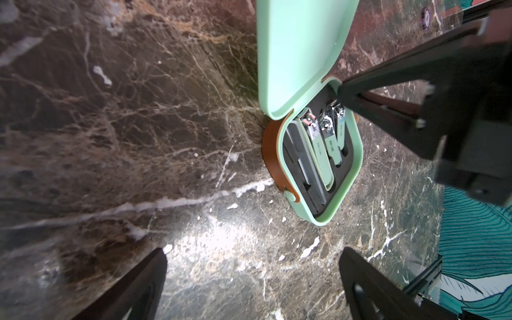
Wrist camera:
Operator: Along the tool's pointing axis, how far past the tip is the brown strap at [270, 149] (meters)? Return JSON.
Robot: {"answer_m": 0.061}
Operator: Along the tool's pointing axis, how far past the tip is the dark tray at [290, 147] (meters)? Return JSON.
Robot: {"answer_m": 0.069}
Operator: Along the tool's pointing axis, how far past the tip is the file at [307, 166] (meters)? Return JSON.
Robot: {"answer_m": 0.067}
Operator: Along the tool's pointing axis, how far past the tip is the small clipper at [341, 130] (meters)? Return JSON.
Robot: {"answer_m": 0.106}
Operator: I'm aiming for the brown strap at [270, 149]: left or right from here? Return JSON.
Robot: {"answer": "right"}
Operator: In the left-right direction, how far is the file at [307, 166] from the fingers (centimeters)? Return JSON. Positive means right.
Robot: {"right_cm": 4.6}
